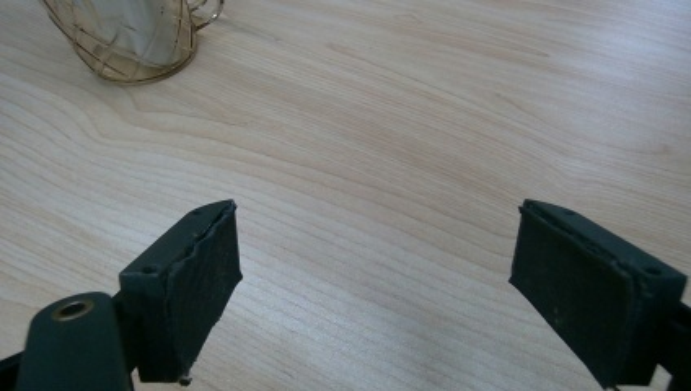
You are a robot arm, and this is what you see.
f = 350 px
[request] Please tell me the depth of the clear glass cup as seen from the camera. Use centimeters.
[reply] 19.4
